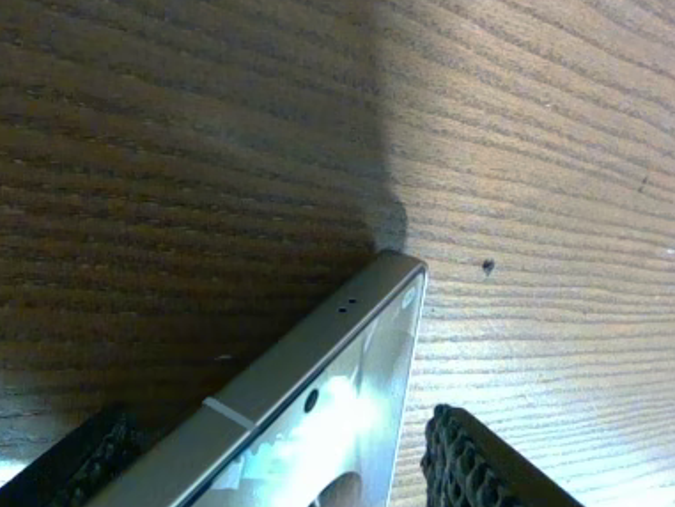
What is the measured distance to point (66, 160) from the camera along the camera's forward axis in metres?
0.070

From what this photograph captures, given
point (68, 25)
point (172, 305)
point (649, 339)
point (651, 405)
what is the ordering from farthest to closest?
1. point (651, 405)
2. point (649, 339)
3. point (172, 305)
4. point (68, 25)

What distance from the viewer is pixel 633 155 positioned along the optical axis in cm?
14.5

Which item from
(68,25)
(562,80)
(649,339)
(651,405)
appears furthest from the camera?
(651,405)

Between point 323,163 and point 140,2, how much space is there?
0.038 metres

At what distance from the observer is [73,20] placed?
0.063m

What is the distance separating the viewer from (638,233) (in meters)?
0.165

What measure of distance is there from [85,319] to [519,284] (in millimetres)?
101

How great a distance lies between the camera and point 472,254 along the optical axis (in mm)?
126

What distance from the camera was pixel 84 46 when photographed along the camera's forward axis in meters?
0.065

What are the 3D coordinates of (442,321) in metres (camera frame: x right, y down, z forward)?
(0.023, 0.015, 0.132)

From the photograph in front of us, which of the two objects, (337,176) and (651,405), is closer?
(337,176)

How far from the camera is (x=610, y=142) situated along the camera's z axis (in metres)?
0.138

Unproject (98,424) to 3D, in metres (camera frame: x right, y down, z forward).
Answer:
(-0.036, 0.025, 0.083)

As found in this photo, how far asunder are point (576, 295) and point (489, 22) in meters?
0.087

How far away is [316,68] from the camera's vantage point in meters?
0.085

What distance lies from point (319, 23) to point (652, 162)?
0.108m

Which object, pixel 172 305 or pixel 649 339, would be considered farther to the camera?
pixel 649 339

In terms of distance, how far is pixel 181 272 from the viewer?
3.42 inches

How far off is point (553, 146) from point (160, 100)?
0.086 m

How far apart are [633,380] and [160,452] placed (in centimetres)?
19.0

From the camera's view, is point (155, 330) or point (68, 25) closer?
point (68, 25)

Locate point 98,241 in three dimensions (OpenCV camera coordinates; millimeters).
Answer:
(-33, -2, 77)
